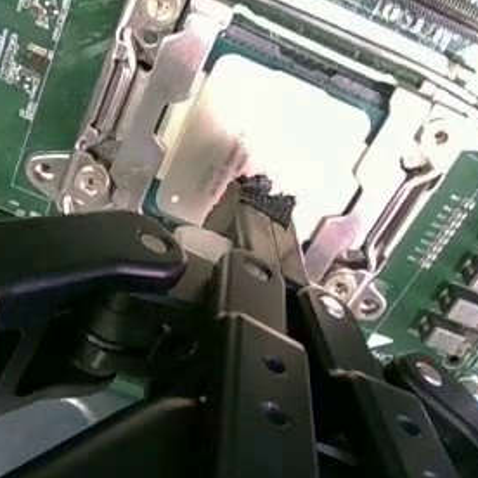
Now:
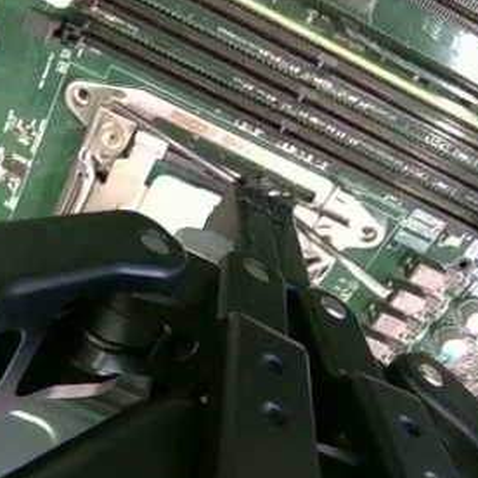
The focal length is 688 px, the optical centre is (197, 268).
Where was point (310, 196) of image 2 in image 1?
[418, 80]
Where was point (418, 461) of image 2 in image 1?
on the gripper
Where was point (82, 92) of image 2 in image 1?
out of view
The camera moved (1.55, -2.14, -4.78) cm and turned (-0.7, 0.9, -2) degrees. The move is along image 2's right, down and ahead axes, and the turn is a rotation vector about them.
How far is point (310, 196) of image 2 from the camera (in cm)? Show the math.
Same point in image 1: (418, 80)
Lens distortion: small
Without the rotation = (418, 80) rotated by (0.7, -0.9, 2) degrees = (413, 80)
Parallax in y = 80 - 196 = -116 px
Pixels from centre = 80 - 268 = -188 px
Depth = (focal length * move down - pixels from centre * move ahead) / parallax = (688 * (-2.14) - (-188) * (-4.78)) / (-116) = (-1472.32 - 898.64) / (-116) = -2370.96 / (-116) = 20.4 cm
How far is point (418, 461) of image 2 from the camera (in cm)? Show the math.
Same point in image 1: it moves with the camera, so can't triangulate
Depth by eye ~ 8.6 cm
